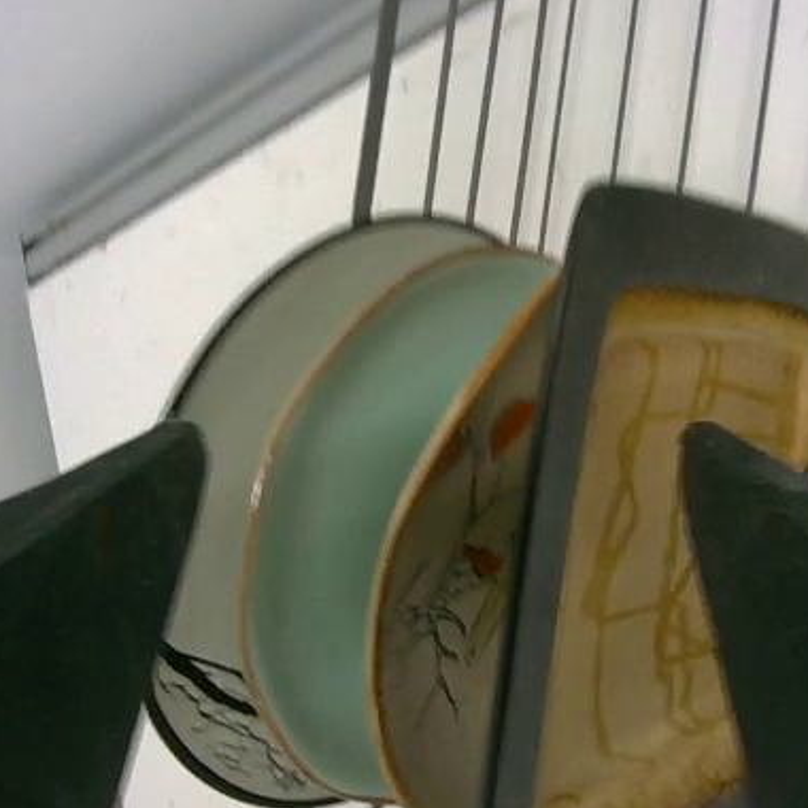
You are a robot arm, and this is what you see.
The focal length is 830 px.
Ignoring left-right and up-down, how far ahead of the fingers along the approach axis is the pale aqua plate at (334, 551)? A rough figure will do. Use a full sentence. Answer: The gripper's remaining advance to be level with the pale aqua plate at (334, 551) is 0.02 meters.
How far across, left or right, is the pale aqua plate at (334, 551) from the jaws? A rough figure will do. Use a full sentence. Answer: The arm's lateral step to align the jaws with the pale aqua plate at (334, 551) is 0.03 meters left.
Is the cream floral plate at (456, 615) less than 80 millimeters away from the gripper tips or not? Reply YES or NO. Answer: NO
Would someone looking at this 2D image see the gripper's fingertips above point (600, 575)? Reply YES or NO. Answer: YES.
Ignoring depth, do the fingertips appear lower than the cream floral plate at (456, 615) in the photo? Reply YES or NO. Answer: NO.
